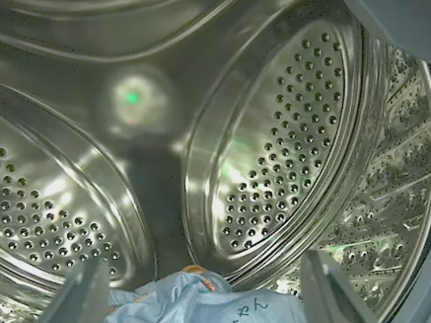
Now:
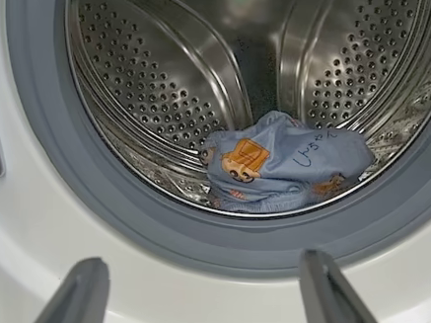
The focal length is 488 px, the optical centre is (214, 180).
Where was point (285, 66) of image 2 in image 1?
[191, 184]
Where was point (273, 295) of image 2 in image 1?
out of view
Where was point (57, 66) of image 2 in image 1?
out of view
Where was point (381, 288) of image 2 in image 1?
out of view
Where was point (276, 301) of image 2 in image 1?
out of view
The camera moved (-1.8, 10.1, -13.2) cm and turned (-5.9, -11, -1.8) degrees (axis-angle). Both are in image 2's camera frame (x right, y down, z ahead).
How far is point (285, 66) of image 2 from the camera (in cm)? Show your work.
Same point in image 1: (191, 184)
Lens distortion: small
Corrected for the turn = (191, 184) rotated by (5.9, 11, 1.8) degrees = (286, 134)
Parallax in y = 134 - 66 = 68 px
Pixels from centre = 134 - 180 = -46 px
Depth = (focal length · move down - pixels from centre · move ahead) / parallax = (488 · 10.1 - (-46) · (-13.2)) / 68 = (4928.8 - 607.2) / 68 = 4321.6 / 68 = 63.6 cm
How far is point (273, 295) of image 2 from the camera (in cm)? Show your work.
Same point in image 1: out of view, so can't triangulate
Depth by eye ≈ 39.4 cm
